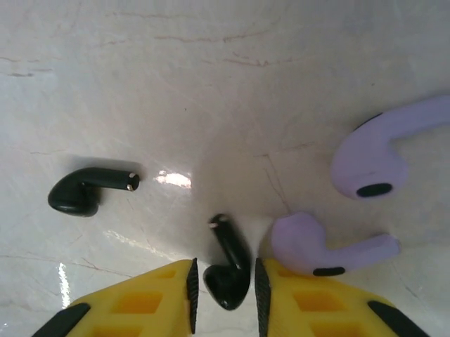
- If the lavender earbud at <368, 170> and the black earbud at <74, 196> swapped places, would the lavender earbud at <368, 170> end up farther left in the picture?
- Yes
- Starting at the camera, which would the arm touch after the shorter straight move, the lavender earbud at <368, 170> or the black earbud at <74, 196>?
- The lavender earbud
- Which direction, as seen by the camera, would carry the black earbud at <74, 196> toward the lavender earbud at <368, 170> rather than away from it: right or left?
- Right
